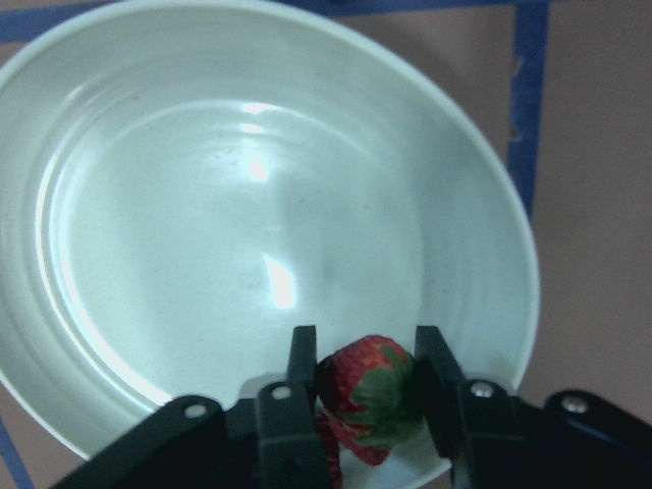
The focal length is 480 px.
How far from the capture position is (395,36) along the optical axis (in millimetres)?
147

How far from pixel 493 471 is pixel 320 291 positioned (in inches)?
4.26

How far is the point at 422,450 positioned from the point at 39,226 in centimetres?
16.5

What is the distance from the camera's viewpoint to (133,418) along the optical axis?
0.667ft

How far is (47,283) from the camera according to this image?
180mm

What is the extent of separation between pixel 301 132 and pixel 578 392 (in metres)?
0.106

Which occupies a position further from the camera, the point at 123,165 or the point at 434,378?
the point at 123,165

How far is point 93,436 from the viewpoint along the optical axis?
198 millimetres

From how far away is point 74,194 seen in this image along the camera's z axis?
166 millimetres

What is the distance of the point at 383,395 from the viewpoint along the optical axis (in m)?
0.135

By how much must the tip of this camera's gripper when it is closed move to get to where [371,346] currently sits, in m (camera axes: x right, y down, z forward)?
(0.000, -0.007, -0.016)

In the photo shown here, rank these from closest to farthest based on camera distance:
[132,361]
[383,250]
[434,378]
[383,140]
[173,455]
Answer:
[173,455] → [434,378] → [383,140] → [383,250] → [132,361]

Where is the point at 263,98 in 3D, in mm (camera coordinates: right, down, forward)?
(-22, -45, 148)

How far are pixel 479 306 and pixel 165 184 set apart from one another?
0.117 m

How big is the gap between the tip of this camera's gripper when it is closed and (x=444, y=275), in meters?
0.039

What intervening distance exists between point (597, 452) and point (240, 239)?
0.409ft

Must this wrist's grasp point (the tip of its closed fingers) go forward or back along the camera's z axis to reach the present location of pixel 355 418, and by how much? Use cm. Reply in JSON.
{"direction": "back", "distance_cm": 2.5}

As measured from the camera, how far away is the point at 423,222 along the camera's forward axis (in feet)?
0.529

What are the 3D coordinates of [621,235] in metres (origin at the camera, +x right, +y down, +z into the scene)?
(0.102, -0.002, 0.169)

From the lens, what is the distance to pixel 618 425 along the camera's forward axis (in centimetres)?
9.7

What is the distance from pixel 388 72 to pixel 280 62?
0.104 feet

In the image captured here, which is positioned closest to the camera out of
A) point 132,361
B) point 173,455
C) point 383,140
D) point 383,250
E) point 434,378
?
point 173,455

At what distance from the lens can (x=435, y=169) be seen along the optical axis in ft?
0.489

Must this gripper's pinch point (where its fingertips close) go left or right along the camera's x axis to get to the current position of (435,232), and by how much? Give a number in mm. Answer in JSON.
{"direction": "right", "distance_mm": 23}

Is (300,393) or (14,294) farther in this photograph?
(14,294)

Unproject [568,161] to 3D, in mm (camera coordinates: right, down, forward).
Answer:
(79, -27, 159)

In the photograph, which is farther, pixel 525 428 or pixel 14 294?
pixel 14 294
